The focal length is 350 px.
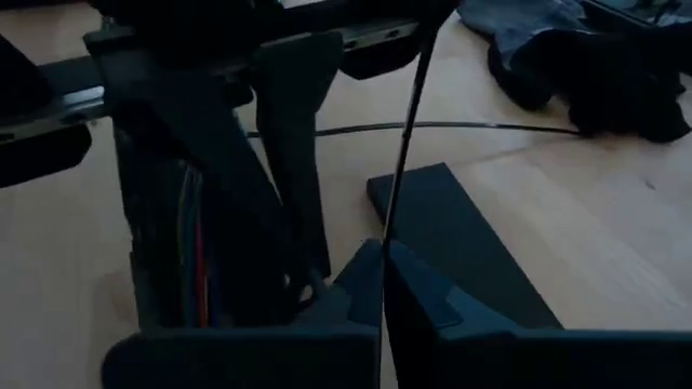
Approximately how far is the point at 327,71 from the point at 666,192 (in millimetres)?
251

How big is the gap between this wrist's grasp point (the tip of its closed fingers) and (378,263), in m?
0.021

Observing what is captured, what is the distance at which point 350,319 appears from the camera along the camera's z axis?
61mm

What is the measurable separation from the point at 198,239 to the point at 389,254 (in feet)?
0.246

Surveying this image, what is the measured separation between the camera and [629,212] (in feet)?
0.729

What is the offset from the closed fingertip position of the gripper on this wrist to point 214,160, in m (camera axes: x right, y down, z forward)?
(-0.055, -0.030, 0.006)

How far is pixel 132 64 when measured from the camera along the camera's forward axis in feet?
0.350

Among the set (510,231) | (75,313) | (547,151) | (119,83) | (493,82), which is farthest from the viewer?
(493,82)

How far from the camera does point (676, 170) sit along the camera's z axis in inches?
10.02

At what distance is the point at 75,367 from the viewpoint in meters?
0.145

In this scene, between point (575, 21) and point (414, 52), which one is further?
point (575, 21)

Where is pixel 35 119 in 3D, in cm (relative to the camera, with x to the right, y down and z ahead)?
(-9.2, -2.2, 10.2)

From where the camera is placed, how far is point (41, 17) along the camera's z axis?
0.360 metres

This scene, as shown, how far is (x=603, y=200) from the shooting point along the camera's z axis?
0.751 ft

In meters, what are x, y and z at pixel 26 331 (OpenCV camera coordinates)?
(-0.143, 0.060, 0.154)

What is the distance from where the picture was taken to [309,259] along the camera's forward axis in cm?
12.9

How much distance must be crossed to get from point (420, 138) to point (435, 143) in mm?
12

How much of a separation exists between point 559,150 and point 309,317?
26.8cm

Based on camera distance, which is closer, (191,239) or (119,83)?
(119,83)

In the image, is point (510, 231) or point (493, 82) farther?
point (493, 82)

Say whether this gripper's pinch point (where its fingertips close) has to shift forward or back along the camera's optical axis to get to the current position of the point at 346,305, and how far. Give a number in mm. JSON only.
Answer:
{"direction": "back", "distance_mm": 42}

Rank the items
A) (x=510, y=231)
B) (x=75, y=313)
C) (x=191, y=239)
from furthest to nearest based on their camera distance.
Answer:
(x=510, y=231) → (x=75, y=313) → (x=191, y=239)

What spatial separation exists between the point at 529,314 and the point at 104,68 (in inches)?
7.50

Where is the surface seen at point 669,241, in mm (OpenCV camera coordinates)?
(188, 27, 206)

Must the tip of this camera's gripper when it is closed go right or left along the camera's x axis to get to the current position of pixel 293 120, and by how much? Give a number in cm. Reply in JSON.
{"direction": "left", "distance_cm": 3.1}

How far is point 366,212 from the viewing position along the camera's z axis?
21.1 centimetres

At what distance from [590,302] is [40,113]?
0.236 meters
